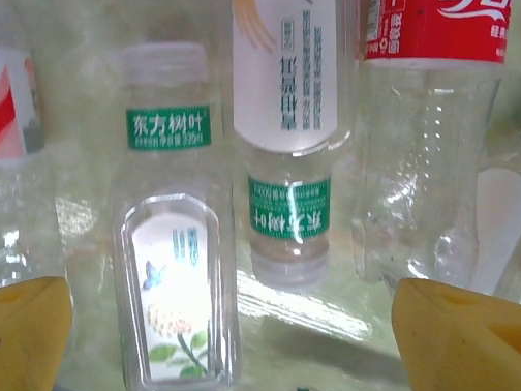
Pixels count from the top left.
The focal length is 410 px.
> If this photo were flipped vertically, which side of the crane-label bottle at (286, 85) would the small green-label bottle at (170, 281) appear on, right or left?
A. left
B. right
A
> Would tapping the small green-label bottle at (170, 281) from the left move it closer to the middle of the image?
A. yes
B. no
A
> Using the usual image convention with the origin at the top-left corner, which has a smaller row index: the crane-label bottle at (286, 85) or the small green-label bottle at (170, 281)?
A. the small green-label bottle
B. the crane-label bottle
B
